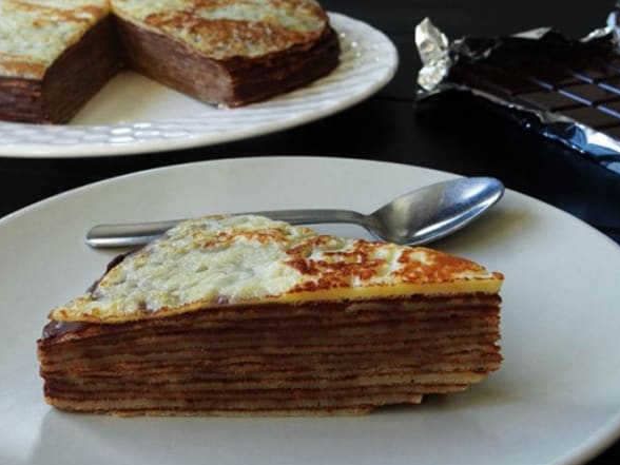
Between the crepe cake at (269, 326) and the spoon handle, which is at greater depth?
the spoon handle

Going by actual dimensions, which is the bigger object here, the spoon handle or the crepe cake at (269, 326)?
the crepe cake

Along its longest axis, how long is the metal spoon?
12.8 centimeters

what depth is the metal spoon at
43.5 centimeters

